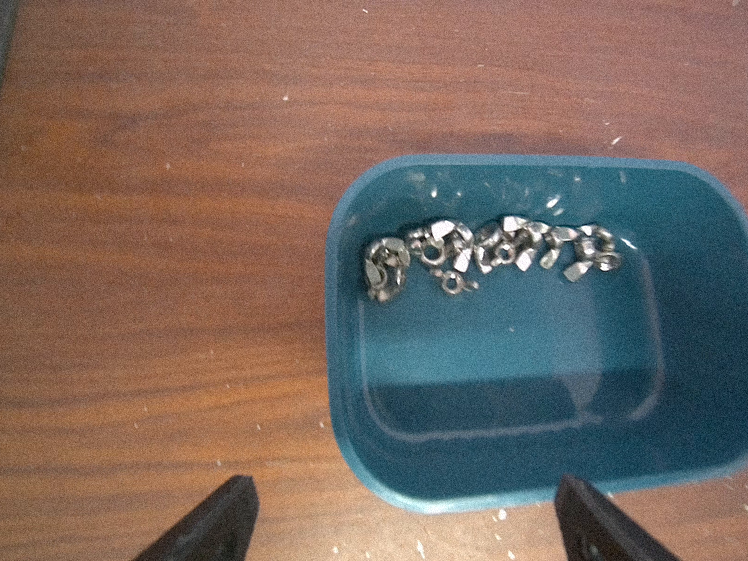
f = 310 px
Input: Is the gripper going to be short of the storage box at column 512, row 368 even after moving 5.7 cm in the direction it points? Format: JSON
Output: {"value": true}
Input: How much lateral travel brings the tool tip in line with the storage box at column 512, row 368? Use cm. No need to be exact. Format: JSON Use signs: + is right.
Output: {"right_cm": 8}
